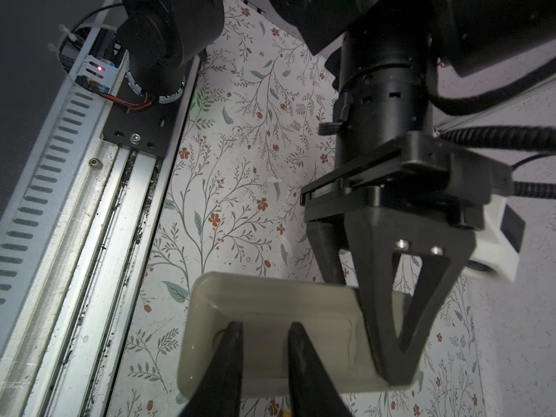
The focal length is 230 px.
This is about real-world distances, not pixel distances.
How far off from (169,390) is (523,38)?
369 mm

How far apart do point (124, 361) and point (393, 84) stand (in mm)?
319

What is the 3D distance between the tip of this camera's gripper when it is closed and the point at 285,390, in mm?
29

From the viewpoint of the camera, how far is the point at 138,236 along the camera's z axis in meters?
0.26

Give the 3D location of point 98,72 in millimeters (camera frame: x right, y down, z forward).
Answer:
(-223, -157, 272)

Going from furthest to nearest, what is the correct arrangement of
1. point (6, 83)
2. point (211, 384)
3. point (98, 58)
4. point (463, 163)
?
1. point (98, 58)
2. point (6, 83)
3. point (463, 163)
4. point (211, 384)

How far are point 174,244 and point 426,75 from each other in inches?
10.91

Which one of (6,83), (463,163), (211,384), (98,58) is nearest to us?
(211,384)

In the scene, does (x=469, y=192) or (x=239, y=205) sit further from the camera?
(x=239, y=205)

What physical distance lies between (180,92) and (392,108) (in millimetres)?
280

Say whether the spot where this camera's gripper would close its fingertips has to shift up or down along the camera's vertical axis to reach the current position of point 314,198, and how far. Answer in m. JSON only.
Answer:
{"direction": "up", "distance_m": 0.055}

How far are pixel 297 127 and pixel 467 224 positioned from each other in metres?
0.34

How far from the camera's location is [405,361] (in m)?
0.12

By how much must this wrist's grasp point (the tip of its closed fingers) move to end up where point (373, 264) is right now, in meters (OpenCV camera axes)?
(0.051, -0.024, 0.017)

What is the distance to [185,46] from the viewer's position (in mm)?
207

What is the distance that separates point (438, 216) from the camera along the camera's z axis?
0.397 ft

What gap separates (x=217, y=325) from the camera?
97 mm

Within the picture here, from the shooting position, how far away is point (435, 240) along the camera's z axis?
120 mm

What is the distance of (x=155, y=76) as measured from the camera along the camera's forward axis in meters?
0.26

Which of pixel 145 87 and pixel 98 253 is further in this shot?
pixel 145 87

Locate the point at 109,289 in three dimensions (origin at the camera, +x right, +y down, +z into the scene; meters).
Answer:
(-0.175, 0.078, 0.234)

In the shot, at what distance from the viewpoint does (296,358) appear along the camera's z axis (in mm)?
75

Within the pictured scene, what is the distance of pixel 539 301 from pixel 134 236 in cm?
78.4

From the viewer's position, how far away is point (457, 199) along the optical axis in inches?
4.28

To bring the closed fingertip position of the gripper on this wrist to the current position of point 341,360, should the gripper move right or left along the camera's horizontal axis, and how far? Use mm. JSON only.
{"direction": "right", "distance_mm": 36}

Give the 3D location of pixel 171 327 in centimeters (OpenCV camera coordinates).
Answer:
(-12.0, 12.4, 25.7)

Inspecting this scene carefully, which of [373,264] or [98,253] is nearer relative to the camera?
[373,264]
